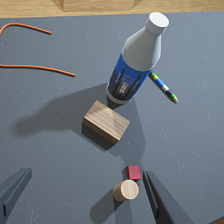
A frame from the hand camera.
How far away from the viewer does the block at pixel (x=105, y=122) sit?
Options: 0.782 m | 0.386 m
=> 0.386 m
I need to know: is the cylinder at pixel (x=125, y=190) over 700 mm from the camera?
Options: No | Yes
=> No
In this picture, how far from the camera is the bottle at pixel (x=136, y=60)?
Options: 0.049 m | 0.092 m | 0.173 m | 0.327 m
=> 0.327 m
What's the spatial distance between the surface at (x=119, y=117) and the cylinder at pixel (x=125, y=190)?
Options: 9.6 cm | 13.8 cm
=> 13.8 cm
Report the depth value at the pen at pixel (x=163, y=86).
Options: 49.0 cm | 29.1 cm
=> 49.0 cm
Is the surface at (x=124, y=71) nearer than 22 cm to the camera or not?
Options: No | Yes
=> No
